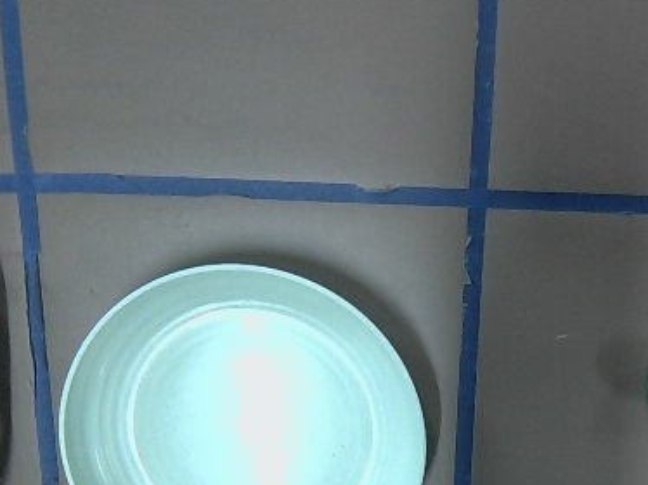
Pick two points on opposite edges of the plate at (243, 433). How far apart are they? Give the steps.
True size: about 19.8 cm
Opposite edges: (59, 402), (425, 465)
Size in pixels = sqrt((425 - 59)^2 + (465 - 402)^2) = 371 px
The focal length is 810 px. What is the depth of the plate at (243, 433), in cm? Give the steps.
Distance = focal length * true size / size in pixels = 810 * 19.8 / 371 = 43.2 cm
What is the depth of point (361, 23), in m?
0.404
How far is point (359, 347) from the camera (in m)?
0.433
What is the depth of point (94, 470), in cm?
44.9
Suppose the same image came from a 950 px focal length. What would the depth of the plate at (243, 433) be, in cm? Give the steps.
Distance = focal length * true size / size in pixels = 950 * 19.8 / 371 = 50.7 cm
